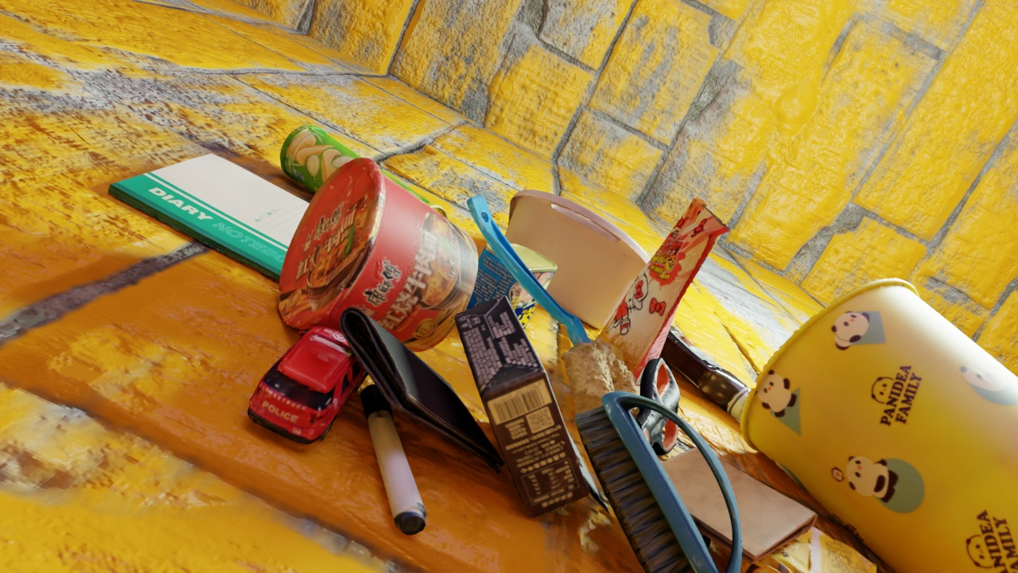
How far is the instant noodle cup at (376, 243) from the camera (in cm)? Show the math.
Edge pixels: (298, 224), (466, 307)
Physical size ≈ 14.7 cm
Size in the image = sqrt((466 - 298)^2 + (307 - 224)^2) = 187 px
Focal length ≈ 730 px
Distance = focal length * physical size / size in the image = 730 * 14.7 / 187 = 57.4 cm
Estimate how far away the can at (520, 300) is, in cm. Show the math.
Edge pixels: (479, 257), (550, 281)
Physical size ≈ 7.6 cm
Size in the image = sqrt((550 - 479)^2 + (281 - 257)^2) = 75 px
Distance = focal length * physical size / size in the image = 730 * 7.6 / 75 = 74.0 cm
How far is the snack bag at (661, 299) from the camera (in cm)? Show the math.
Edge pixels: (711, 211), (622, 358)
Physical size ≈ 16.8 cm
Size in the image = sqrt((711 - 622)^2 + (358 - 211)^2) = 172 px
Distance = focal length * physical size / size in the image = 730 * 16.8 / 172 = 71.3 cm
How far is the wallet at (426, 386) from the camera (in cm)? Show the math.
Edge pixels: (339, 320), (503, 464)
Physical size ≈ 14.4 cm
Size in the image = sqrt((503 - 339)^2 + (464 - 320)^2) = 218 px
Distance = focal length * physical size / size in the image = 730 * 14.4 / 218 = 48.2 cm
